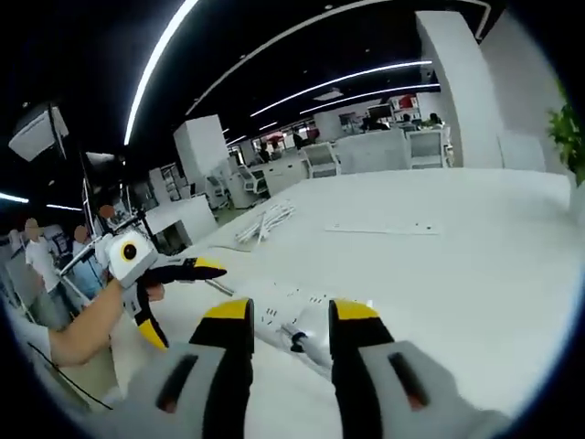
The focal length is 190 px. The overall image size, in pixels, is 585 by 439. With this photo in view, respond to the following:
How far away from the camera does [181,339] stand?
0.790 ft

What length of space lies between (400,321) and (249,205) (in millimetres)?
3783

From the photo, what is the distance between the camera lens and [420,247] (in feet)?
0.996

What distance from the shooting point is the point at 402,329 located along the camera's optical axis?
7.05 inches

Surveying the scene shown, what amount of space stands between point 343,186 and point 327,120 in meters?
4.665

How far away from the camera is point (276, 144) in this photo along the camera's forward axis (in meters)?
4.770

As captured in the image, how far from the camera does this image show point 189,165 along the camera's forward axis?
4.406 metres

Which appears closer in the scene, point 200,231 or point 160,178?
point 200,231

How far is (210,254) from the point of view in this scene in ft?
1.754

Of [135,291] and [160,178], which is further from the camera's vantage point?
[160,178]

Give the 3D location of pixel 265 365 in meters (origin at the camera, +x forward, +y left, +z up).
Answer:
(0.188, 0.034, -0.187)

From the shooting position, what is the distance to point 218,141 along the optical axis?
15.094 feet

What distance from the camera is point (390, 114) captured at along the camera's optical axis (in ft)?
11.966

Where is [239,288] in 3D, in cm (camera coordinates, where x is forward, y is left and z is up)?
(30.6, 9.0, -12.3)

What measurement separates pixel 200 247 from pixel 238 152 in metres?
4.933

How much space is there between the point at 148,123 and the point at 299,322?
16.199 ft

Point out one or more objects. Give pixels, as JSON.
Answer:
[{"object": "strip", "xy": [283, 321]}, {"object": "charger", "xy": [316, 342]}]

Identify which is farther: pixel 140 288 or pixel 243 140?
pixel 243 140
